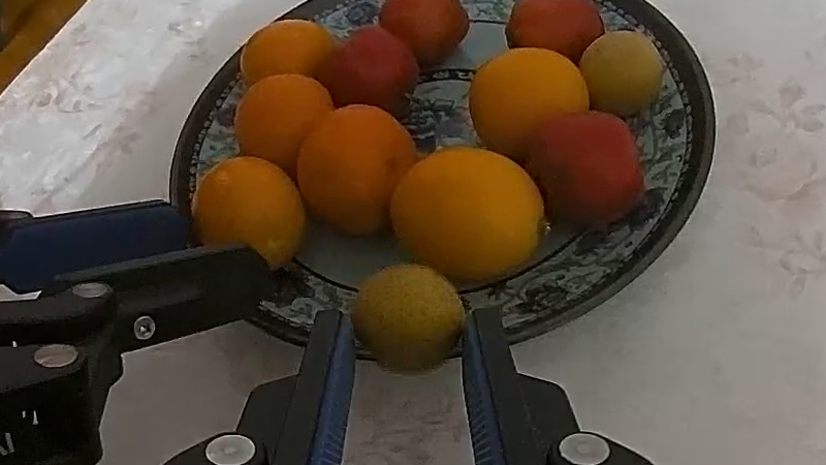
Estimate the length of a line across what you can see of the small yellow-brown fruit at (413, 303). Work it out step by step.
Real size ≈ 2.2 cm
Endpoints: (383, 365), (431, 269)
Size in pixels = √((431 - 383)² + (365 - 269)²) = 107 px
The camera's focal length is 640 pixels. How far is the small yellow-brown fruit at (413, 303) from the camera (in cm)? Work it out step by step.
Distance from the camera = focal length × real size / size in pixels = 640 × 2.2 / 107 = 13.2 cm
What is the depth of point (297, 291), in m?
0.17
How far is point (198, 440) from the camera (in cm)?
15.9
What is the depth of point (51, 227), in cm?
14.4
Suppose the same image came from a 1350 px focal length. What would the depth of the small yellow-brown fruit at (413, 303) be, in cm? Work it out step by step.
Distance from the camera = focal length × real size / size in pixels = 1350 × 2.2 / 107 = 27.8 cm
